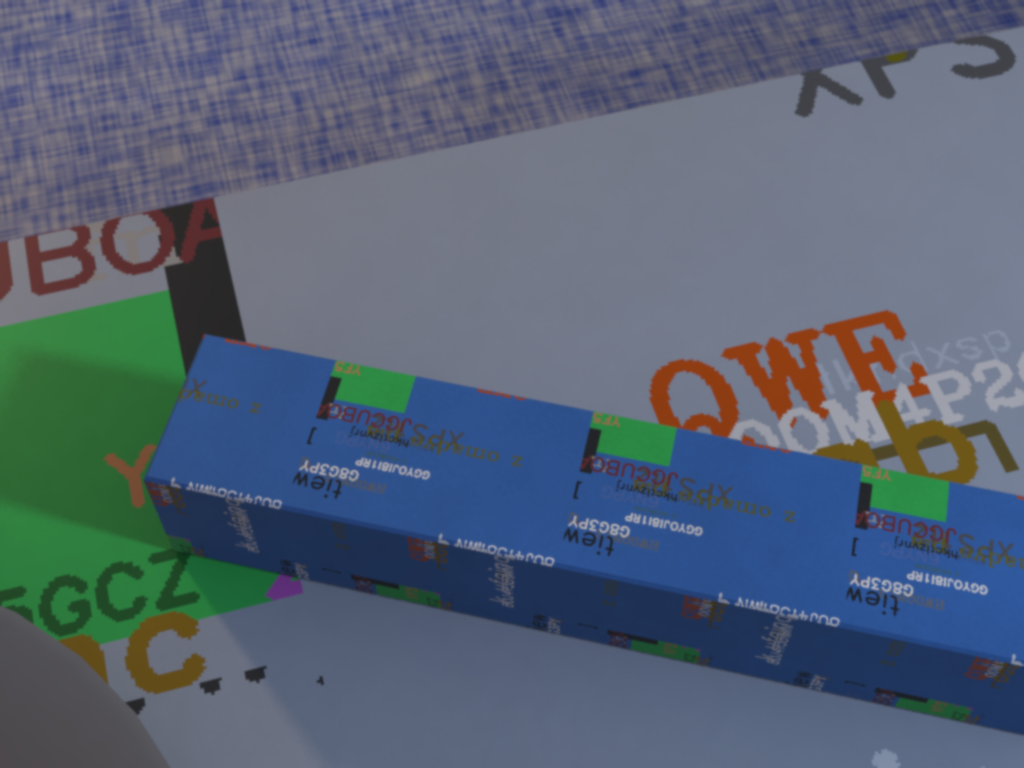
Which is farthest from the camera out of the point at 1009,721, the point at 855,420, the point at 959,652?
the point at 855,420

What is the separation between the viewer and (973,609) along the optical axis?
0.313m

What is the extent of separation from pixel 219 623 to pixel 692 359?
13.8 centimetres

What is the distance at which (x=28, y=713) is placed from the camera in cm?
32.1

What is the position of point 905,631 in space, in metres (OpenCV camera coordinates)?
(0.082, 0.052, 0.310)

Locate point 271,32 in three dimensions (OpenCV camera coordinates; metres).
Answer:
(-0.227, -0.331, 1.403)

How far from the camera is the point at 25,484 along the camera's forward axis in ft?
1.212

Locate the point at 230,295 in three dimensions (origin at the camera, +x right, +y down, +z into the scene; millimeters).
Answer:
(-76, -24, 401)

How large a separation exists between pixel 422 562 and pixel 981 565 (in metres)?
0.121

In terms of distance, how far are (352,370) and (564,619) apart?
7.5 cm

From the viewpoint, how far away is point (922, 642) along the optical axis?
0.309m

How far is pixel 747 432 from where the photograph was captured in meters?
0.378

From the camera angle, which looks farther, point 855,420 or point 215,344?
point 855,420

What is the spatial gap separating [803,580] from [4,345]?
216mm

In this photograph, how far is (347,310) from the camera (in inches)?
15.68

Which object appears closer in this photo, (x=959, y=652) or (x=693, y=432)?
(x=959, y=652)

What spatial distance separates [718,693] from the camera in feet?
1.118

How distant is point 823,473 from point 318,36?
3.781 ft

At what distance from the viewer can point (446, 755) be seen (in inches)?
13.10

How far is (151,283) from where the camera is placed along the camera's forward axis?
403 millimetres

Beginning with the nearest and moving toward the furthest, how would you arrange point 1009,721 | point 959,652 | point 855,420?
point 959,652 < point 1009,721 < point 855,420
